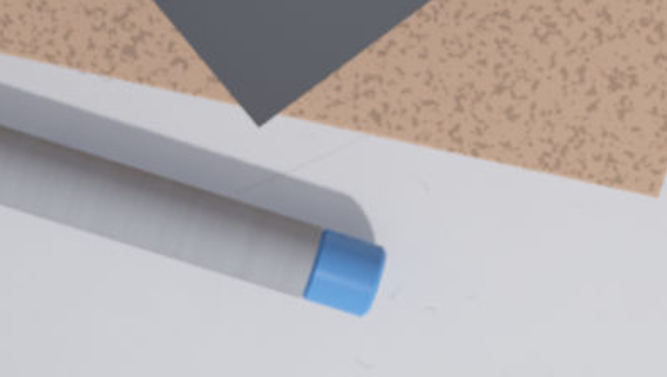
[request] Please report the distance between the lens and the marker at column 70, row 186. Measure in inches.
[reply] 9.7 in
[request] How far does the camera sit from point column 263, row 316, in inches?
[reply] 10.7 in
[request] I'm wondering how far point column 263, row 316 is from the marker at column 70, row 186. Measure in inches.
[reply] 2.2 in
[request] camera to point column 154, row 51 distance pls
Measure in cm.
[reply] 21.8 cm
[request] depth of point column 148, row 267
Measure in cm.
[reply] 27.0 cm
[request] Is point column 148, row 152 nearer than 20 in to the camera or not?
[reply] yes
